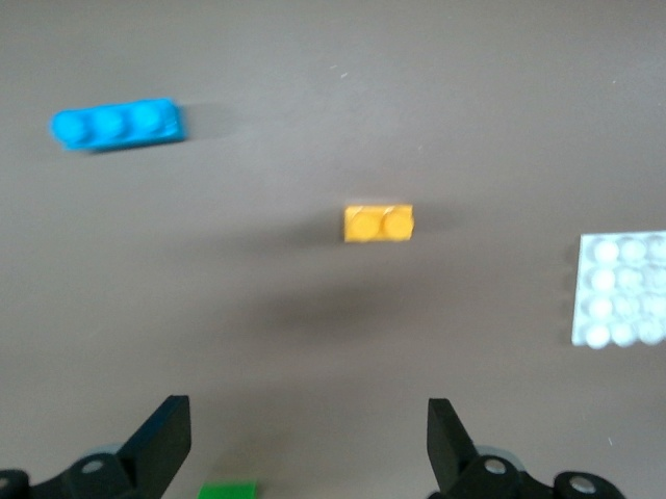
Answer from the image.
Which direction in the image, down or up, should the yellow block at [380, 222] be moved toward the blue three-stud brick at [151, 122]?
up
hey, in this photo is the blue three-stud brick at [151, 122] on the left or right side of the yellow block at [380, 222]?
left
